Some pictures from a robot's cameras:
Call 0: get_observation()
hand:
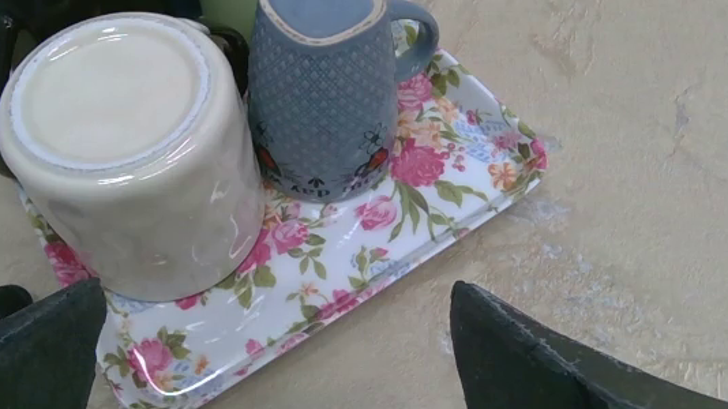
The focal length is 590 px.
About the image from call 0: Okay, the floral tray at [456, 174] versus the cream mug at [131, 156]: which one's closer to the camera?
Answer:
cream mug
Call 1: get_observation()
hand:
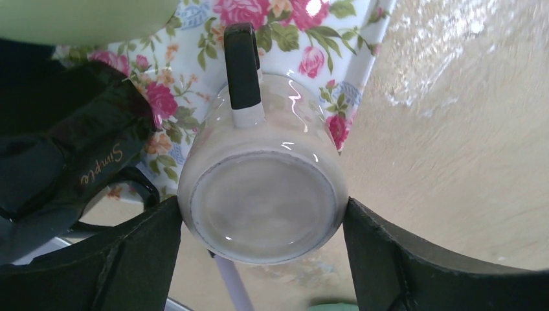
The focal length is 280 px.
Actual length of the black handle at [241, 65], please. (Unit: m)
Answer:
0.030
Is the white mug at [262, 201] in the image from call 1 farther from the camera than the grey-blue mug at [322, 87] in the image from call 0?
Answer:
Nope.
